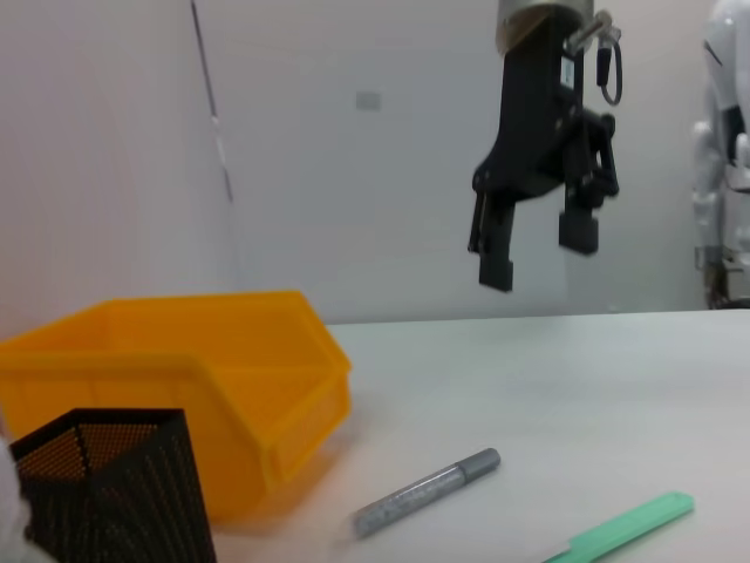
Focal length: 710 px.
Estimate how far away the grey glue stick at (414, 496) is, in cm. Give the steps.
Actual size ≈ 11.2 cm
Endpoints: (348, 530), (499, 455)
Apparent size = √((499 − 348)² + (530 − 455)²) = 169 px
Distance from the camera = focal length × actual size ÷ apparent size = 710 × 11.2 ÷ 169 = 47.1 cm
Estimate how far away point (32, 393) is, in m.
0.472
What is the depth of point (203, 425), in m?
0.427
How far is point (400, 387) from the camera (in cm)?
64.1
